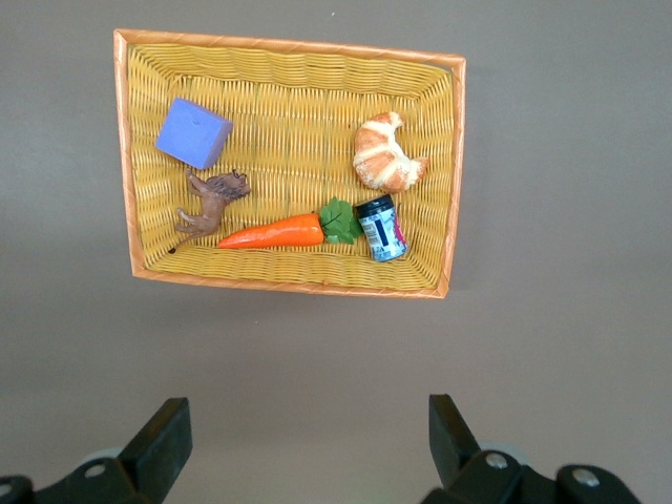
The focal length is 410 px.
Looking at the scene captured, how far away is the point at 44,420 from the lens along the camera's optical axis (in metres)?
0.607

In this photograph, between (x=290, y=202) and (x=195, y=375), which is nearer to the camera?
(x=290, y=202)

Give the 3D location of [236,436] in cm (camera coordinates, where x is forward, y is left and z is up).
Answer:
(61.4, 15.4, -27.8)

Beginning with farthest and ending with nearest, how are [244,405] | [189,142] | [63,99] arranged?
[244,405] → [63,99] → [189,142]

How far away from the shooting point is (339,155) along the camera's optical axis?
0.532m

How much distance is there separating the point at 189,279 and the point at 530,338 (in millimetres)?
480

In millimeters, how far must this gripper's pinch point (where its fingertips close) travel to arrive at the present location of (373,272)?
377

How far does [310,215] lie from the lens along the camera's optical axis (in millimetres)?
522

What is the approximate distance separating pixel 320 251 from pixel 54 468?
53.8 centimetres

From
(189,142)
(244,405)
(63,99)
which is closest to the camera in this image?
(189,142)

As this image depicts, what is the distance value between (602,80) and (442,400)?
55.6 cm

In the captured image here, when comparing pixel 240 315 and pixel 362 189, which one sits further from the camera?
pixel 240 315

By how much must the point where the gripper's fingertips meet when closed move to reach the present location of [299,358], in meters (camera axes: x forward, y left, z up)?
(0.427, 0.045, -0.093)

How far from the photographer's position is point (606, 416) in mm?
613

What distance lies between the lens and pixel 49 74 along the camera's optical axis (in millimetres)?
513

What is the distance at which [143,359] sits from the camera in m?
0.589

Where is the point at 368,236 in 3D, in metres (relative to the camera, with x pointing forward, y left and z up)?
(0.521, -0.038, 0.022)

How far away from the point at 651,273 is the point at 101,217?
770 millimetres

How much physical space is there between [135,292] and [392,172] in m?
0.390

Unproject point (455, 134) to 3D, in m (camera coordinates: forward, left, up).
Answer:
(0.479, -0.138, 0.141)

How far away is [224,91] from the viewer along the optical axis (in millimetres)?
513

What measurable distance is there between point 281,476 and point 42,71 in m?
0.656

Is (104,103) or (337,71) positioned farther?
(104,103)

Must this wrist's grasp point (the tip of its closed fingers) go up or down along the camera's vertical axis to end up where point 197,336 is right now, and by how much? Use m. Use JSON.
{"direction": "down", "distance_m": 0.059}

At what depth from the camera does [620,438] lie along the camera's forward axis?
0.620 meters

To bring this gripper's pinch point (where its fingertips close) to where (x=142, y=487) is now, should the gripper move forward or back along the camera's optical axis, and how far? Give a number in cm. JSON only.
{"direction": "back", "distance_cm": 5.2}

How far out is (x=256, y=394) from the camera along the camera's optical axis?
0.601 m
